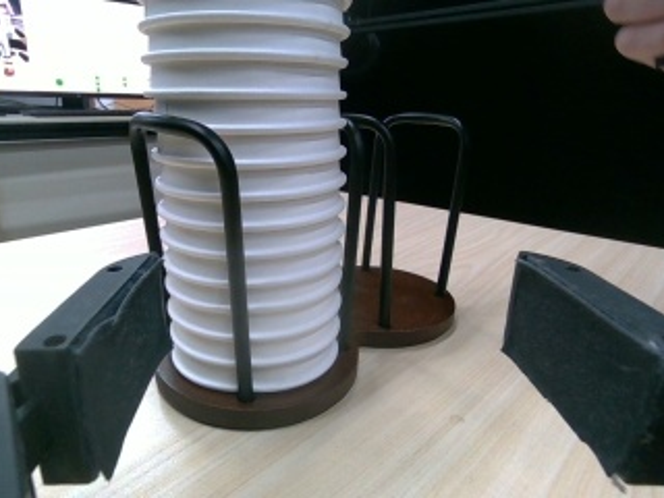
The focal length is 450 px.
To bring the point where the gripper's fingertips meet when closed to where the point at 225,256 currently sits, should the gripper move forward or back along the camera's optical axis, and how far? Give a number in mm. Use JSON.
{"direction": "forward", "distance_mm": 63}

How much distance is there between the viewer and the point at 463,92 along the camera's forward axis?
3.769 feet

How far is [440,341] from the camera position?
0.278 metres

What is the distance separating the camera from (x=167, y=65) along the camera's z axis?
163mm

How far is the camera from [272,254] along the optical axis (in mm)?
180

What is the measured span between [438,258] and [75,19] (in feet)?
5.519

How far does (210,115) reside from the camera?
16.3 centimetres

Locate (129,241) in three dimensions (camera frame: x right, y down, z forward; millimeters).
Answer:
(-208, -7, 444)

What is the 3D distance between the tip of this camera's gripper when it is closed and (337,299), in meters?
0.107

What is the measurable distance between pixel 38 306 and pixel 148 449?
178 millimetres

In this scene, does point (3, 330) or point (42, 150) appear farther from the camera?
point (42, 150)

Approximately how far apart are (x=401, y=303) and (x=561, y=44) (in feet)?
2.948

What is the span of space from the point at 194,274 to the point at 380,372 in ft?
0.380

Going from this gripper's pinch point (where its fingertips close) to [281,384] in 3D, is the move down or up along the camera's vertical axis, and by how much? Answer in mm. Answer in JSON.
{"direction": "down", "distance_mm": 53}

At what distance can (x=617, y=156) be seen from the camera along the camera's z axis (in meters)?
0.917

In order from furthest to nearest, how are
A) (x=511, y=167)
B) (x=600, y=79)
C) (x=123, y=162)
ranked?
(x=123, y=162)
(x=511, y=167)
(x=600, y=79)

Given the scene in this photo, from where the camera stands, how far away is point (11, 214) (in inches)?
50.04

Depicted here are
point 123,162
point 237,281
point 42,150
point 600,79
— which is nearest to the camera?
point 237,281

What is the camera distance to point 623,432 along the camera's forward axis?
0.239ft

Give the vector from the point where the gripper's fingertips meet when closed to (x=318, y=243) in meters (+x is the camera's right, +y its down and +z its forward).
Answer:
(-0.005, -0.010, 0.078)

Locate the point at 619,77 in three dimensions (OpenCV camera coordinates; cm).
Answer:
(53.6, -32.2, 89.3)

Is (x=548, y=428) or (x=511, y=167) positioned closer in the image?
(x=548, y=428)

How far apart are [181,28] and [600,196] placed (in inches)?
39.04

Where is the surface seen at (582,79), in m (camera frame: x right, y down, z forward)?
(0.494, -0.337, 0.941)

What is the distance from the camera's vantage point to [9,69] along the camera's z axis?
1399mm

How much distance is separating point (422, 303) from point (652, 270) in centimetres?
24.8

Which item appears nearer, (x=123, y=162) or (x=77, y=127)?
(x=77, y=127)
